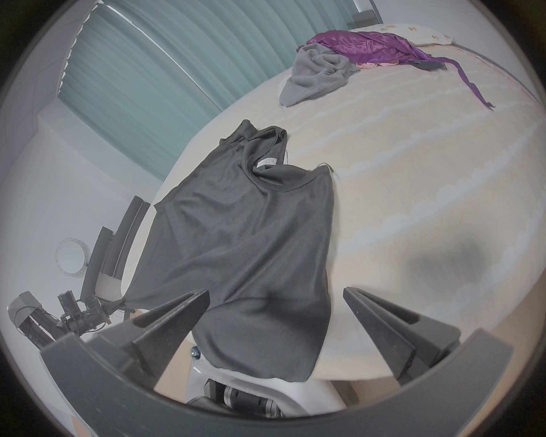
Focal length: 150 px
Query: Depth check: which is nearer the camera, the spot at pixel (324, 327) or the spot at pixel (253, 113)?
Result: The spot at pixel (324, 327)
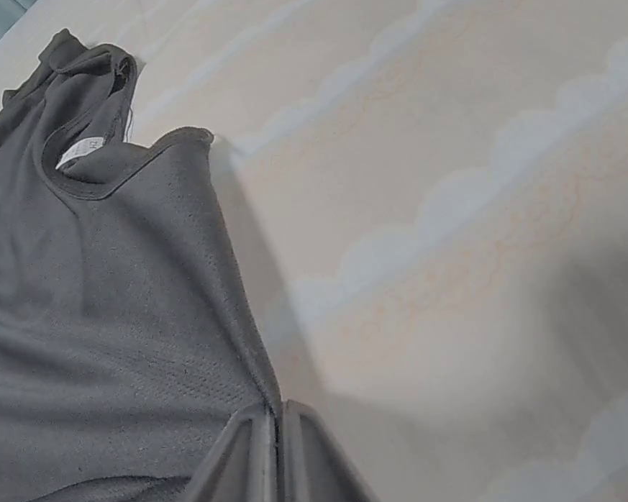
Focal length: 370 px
Query: Depth check: which is nearer the camera, the spot at pixel (90, 448) or the spot at pixel (67, 185)?
Result: The spot at pixel (90, 448)
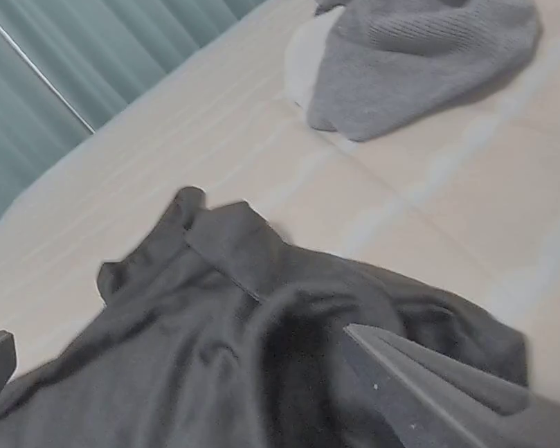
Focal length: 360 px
Query: Depth check: which is nearer the camera, the spot at pixel (212, 95) or the spot at pixel (207, 175)?
Result: The spot at pixel (207, 175)
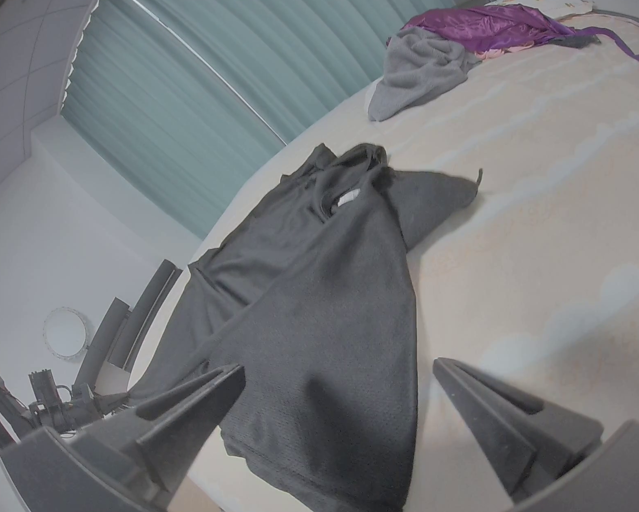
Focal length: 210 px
Query: Depth check: which is nearer the camera, the spot at pixel (418, 266) or the spot at pixel (207, 161)?
Result: The spot at pixel (418, 266)
